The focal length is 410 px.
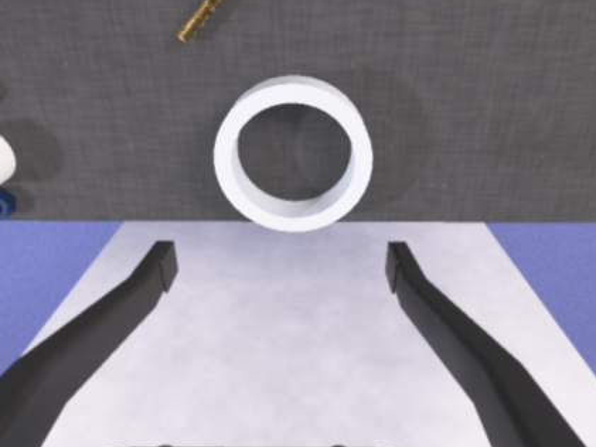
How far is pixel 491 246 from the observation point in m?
0.812

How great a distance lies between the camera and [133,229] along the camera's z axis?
881 millimetres

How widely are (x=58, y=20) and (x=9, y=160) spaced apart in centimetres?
10.0

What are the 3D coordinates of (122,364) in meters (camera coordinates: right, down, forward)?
(-0.240, 0.192, 0.577)

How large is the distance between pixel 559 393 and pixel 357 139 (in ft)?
1.606

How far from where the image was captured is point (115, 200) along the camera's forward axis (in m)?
0.295

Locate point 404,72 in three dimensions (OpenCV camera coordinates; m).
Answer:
(0.064, -0.091, 0.246)

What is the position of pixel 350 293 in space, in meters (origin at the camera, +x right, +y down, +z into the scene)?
(0.089, 0.117, 0.697)

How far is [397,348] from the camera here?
0.593m

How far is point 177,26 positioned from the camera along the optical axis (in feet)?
0.774

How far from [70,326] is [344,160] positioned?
19.1 centimetres

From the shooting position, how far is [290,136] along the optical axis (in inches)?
10.55

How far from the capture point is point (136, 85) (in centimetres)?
25.4

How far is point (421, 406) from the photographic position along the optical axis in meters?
0.514

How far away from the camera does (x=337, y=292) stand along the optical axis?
2.298 feet
